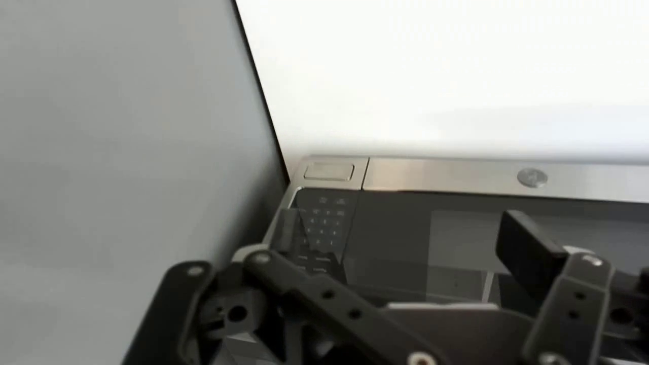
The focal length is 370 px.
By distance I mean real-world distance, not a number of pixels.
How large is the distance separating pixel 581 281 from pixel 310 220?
37.7 cm

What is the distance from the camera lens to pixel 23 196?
0.823 feet

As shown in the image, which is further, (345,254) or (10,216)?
(345,254)

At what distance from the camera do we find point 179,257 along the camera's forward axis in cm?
39.5

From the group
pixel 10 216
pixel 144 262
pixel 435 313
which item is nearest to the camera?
pixel 435 313

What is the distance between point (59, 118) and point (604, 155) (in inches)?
21.92

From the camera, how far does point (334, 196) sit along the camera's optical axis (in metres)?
0.481

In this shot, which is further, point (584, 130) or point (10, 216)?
point (584, 130)

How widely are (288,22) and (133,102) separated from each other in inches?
8.20

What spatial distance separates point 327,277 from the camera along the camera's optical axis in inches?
3.88

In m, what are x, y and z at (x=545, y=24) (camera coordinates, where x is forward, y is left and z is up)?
(0.372, -0.218, 0.160)

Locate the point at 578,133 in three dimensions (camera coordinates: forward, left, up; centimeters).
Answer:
(43.9, -29.7, 6.0)

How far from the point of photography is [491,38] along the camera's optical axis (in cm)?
39.4

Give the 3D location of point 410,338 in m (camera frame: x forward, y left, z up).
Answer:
(0.074, -0.017, -0.031)

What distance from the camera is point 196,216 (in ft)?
1.362

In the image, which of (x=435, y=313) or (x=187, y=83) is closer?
(x=435, y=313)

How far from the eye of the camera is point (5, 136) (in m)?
0.237

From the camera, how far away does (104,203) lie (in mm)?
308

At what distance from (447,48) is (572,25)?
117mm

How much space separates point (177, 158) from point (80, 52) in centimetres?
12.9

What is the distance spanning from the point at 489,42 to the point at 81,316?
1.517ft

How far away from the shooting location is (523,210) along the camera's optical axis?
16.84 inches

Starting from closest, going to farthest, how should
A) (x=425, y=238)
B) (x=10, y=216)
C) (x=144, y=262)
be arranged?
(x=10, y=216) → (x=144, y=262) → (x=425, y=238)
